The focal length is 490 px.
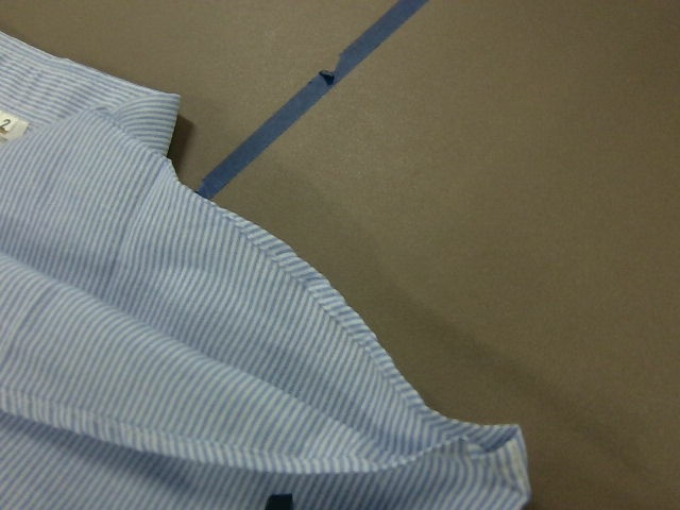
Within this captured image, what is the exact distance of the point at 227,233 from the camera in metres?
0.171

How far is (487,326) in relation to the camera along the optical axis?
160mm

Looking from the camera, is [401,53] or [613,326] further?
[401,53]

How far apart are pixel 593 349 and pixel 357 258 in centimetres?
8.1

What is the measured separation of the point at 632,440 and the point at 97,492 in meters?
0.167

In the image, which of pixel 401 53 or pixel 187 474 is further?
pixel 401 53

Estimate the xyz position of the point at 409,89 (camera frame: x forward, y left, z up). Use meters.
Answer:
(0.197, -0.027, 0.065)

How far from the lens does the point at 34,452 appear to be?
16.4 centimetres

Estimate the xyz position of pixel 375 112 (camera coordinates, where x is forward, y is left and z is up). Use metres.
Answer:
(0.195, -0.014, 0.056)

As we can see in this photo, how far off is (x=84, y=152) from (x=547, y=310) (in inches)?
6.97

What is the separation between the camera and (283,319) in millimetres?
164

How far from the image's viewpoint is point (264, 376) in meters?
0.163

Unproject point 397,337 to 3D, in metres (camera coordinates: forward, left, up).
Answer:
(0.165, -0.019, -0.028)

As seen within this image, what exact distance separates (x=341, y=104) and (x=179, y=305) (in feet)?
0.332

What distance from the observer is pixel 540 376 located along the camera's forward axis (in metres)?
0.153

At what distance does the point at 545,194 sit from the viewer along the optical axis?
0.172 meters

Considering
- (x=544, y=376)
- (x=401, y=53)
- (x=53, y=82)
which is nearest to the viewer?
(x=544, y=376)

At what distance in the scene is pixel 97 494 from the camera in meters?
0.158

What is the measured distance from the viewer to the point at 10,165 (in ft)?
0.630

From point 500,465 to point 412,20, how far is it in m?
0.172

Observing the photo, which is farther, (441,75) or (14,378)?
(441,75)

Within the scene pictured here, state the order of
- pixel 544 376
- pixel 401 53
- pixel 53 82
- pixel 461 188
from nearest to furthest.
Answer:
pixel 544 376 → pixel 461 188 → pixel 401 53 → pixel 53 82

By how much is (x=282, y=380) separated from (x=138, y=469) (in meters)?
0.054
